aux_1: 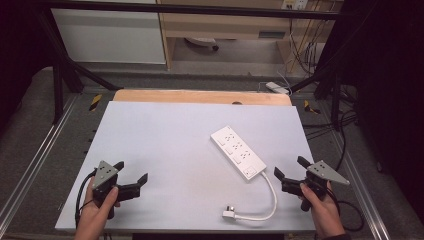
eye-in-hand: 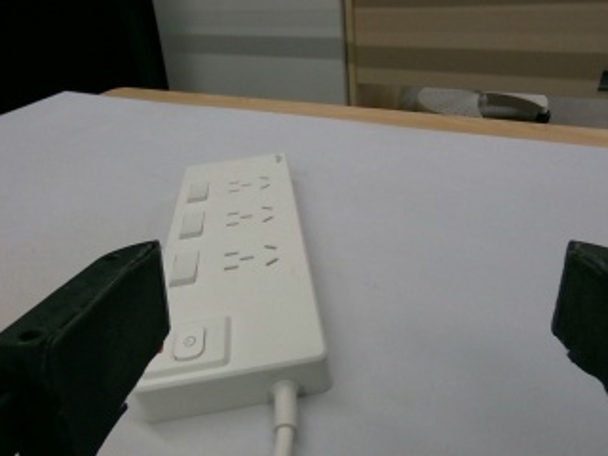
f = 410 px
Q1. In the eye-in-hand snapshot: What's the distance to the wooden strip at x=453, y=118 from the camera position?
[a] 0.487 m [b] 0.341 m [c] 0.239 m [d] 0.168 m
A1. a

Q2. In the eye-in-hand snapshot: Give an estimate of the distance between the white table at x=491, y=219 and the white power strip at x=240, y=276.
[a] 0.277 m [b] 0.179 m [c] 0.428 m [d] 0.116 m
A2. b

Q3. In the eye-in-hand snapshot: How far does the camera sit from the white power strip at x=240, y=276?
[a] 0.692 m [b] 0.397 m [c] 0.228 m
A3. c

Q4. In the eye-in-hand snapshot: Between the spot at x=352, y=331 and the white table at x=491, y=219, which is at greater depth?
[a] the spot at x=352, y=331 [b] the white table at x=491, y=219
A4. b

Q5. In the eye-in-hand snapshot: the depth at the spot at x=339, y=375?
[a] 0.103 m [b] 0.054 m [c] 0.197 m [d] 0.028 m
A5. c

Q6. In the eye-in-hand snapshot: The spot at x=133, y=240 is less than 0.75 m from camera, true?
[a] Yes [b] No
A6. a

